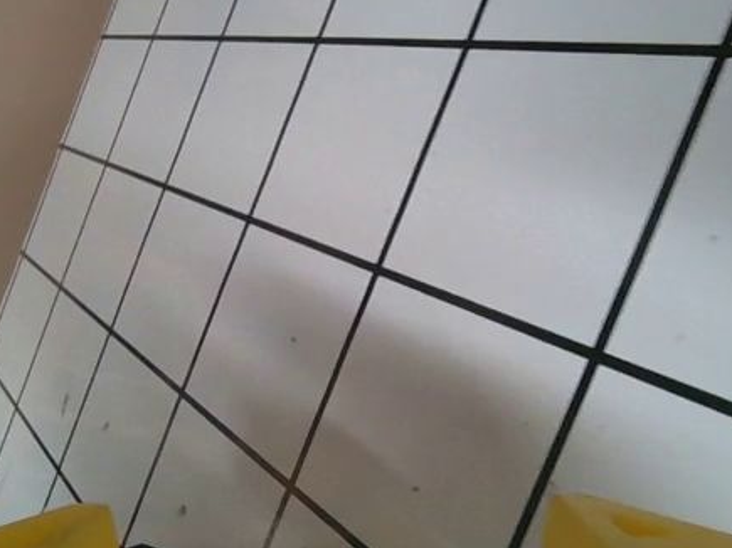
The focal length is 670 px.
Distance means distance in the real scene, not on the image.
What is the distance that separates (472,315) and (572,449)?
0.059 m

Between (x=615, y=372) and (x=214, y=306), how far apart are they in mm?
214

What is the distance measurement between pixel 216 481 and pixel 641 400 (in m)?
0.201

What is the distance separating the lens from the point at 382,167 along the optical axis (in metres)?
0.294

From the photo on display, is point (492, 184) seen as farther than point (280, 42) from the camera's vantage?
No

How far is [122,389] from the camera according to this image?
0.393 meters

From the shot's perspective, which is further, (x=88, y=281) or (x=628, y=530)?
(x=88, y=281)

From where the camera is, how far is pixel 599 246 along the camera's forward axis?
8.68 inches

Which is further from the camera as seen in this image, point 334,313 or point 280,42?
point 280,42

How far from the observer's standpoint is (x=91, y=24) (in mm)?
586

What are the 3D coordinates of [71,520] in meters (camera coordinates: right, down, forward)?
(-0.037, 0.031, 0.080)

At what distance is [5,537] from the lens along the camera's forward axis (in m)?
0.076

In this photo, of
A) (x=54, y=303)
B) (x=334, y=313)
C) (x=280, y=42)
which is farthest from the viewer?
(x=54, y=303)

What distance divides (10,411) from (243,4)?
350mm

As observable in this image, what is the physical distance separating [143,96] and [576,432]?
38.9 cm

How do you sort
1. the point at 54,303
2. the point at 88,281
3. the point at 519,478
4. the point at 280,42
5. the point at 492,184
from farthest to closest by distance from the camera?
the point at 54,303
the point at 88,281
the point at 280,42
the point at 492,184
the point at 519,478

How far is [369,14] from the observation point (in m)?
0.327

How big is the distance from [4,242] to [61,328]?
0.603 feet

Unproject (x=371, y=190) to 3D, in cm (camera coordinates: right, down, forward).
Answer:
(0.2, -3.7, 29.5)

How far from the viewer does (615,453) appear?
0.658 feet

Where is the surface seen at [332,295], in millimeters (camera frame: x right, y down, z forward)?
(-15, 9, 295)

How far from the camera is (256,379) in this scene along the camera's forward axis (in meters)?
0.313

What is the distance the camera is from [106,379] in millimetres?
407
